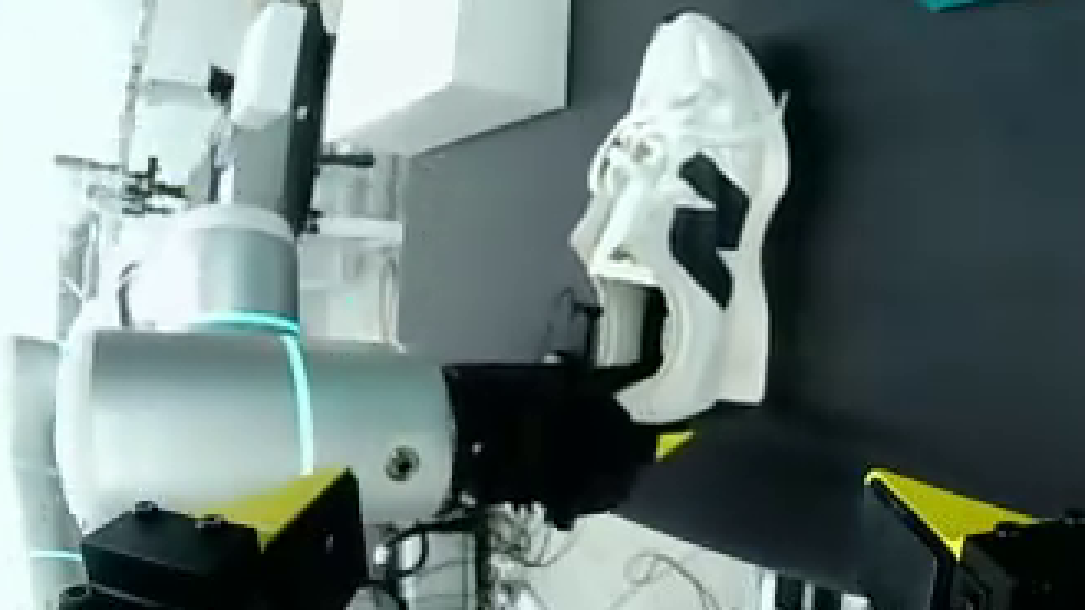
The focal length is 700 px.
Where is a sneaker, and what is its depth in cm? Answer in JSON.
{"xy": [687, 183], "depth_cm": 44.4}
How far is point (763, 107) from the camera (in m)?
0.463
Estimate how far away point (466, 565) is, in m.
2.033
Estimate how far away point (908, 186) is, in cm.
43.9
